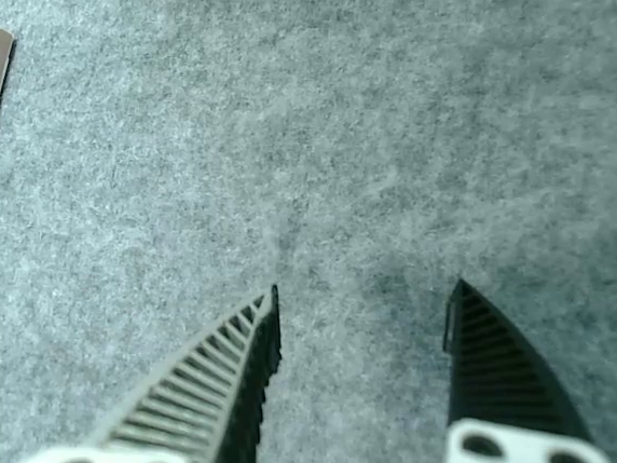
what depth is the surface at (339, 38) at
Around 16.8cm.

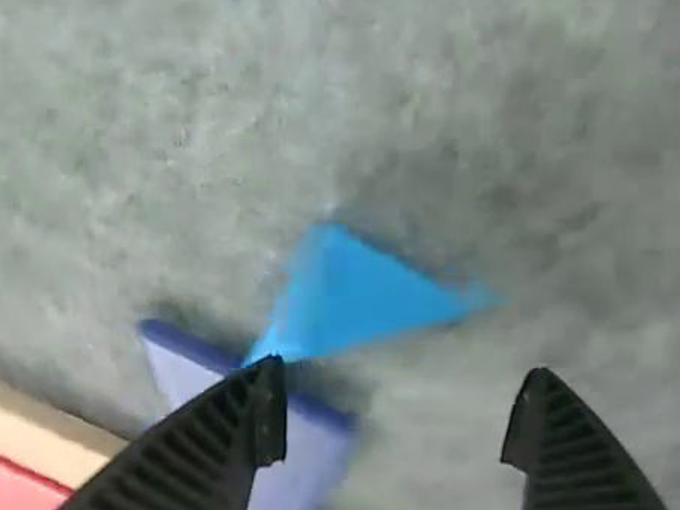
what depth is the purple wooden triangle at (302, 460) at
Around 14.3cm.

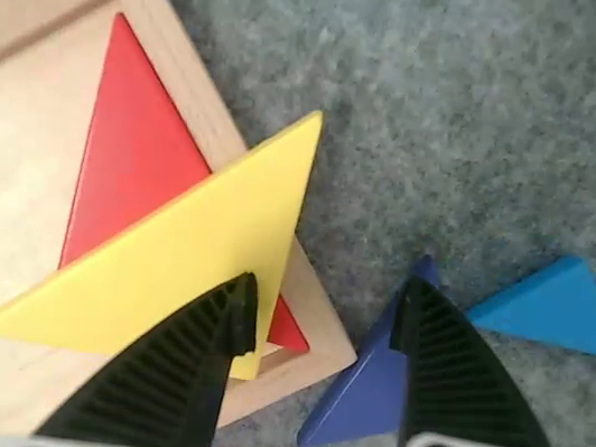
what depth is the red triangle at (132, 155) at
Around 12.0cm.

